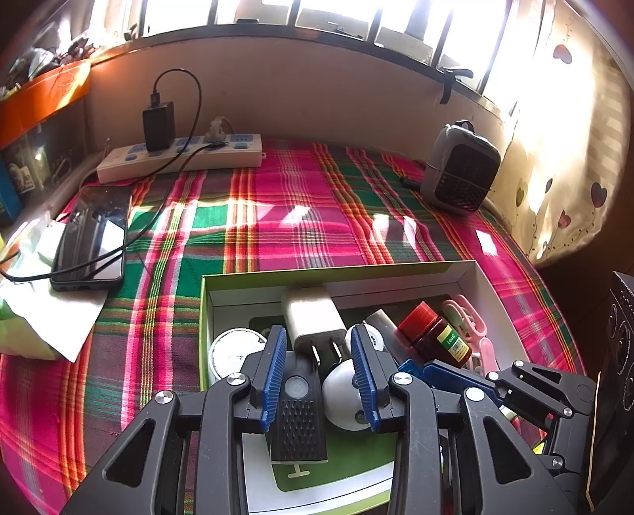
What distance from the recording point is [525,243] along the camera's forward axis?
42.5 centimetres

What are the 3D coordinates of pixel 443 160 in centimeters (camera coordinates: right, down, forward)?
(17.9, -15.3, 28.5)

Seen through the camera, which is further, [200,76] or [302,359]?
[200,76]

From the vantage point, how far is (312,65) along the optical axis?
0.307 meters

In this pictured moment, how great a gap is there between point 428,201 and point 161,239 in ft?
1.171

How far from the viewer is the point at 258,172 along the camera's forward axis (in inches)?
11.96

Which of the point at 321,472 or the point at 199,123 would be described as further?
the point at 199,123

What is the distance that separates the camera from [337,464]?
11.1cm

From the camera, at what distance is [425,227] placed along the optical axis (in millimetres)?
287

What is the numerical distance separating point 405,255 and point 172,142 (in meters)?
0.355

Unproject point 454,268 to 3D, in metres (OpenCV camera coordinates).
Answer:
(0.131, -0.001, 0.206)

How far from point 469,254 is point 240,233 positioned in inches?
11.19

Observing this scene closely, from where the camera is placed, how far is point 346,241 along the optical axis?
24.3 cm

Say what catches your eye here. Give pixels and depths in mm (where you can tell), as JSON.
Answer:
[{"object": "small grey fan", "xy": [462, 166], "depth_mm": 282}, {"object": "power strip", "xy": [178, 159], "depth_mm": 264}, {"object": "phone", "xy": [93, 238]}, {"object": "black gadget", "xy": [297, 412], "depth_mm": 111}, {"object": "white charger", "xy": [313, 321], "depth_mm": 144}, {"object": "checked cloth", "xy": [301, 206], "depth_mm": 264}]

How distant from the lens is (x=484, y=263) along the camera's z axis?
277mm

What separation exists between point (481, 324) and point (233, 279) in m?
0.209

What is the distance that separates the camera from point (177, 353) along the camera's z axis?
0.446ft

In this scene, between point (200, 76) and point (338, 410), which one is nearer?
point (338, 410)
